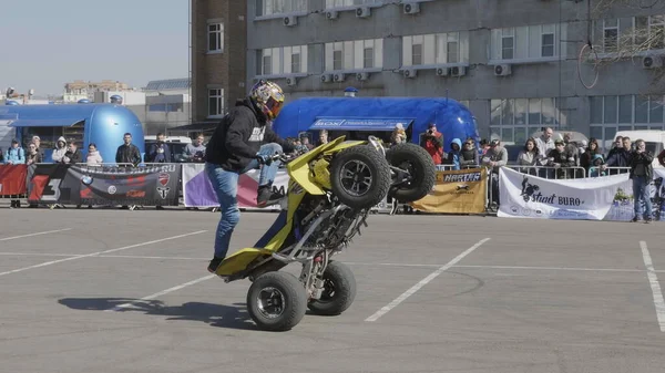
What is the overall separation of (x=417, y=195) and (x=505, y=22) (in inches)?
1723

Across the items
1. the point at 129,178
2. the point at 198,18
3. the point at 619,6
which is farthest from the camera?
the point at 198,18

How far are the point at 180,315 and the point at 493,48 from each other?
1750 inches

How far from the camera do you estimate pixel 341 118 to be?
34.2 meters

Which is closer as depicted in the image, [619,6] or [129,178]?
[129,178]

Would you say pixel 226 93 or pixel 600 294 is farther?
pixel 226 93

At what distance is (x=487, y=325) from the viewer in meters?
9.19

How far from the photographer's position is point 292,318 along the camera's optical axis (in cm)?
877

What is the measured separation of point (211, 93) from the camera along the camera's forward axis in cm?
6581

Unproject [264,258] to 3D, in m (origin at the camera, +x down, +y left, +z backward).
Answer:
(0.61, 0.57, -9.32)

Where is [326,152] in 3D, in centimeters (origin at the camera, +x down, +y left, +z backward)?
(-28, 5, -902)

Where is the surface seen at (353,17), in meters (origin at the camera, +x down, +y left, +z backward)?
(-8.85, -1.07, -57.88)

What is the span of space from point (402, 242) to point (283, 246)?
8.09 meters

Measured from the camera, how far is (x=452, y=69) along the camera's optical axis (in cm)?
5350

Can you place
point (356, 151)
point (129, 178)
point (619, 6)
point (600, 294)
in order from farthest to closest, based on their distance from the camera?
1. point (619, 6)
2. point (129, 178)
3. point (600, 294)
4. point (356, 151)

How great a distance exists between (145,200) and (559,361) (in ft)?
65.5

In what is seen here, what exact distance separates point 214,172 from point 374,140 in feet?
5.21

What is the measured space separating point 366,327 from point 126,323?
1997 millimetres

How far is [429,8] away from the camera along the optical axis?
54.8 m

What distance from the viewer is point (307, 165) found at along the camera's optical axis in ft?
29.8

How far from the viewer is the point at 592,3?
47688 mm

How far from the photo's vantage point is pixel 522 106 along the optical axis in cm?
5191

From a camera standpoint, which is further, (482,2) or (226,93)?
(226,93)
